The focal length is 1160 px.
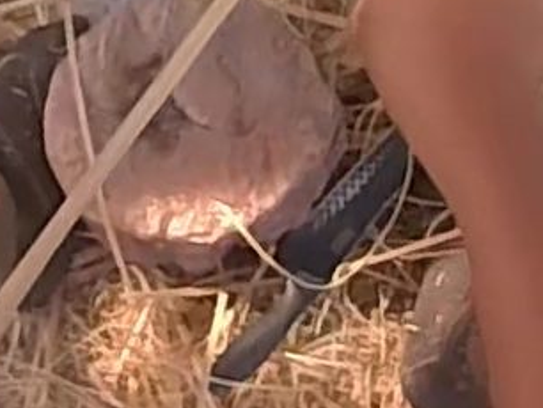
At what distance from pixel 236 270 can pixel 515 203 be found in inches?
18.27

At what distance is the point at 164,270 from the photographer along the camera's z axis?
2.935 ft

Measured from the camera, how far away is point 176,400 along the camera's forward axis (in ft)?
2.832

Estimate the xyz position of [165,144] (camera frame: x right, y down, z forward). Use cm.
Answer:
(-7.8, -4.4, 85.7)

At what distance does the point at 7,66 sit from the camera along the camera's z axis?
3.024ft

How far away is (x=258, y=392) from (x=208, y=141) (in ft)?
0.632

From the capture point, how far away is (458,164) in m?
0.458

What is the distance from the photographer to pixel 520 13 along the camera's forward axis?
486mm

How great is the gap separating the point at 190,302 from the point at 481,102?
46.0 cm

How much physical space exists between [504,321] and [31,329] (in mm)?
542

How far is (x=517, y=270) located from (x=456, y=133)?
64mm

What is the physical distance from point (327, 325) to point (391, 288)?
0.062 metres

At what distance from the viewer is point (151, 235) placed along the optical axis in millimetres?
830

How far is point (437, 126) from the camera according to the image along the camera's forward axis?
0.467 metres

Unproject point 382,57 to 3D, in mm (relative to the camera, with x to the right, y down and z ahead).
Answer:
(47, -62, 489)

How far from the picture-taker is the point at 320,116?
2.743 ft

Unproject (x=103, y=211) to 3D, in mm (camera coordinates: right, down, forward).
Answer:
(-121, 6, 834)

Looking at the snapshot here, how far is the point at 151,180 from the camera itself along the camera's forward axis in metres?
0.843
